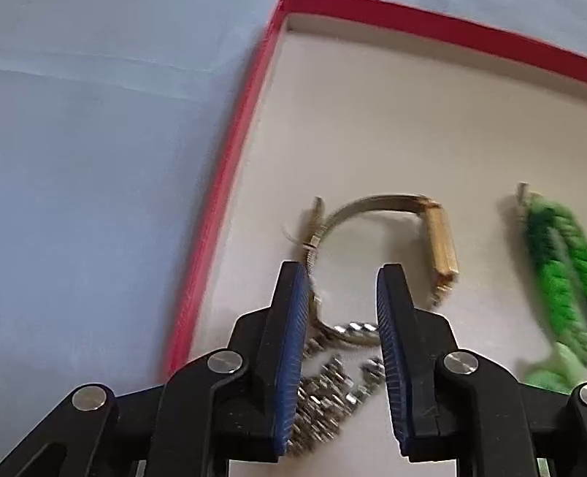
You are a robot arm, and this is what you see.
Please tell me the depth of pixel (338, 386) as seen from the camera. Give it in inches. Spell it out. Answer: six inches
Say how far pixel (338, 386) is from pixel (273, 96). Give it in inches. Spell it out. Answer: five inches
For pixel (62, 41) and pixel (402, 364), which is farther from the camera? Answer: pixel (62, 41)
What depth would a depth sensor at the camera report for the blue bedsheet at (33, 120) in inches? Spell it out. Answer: eight inches
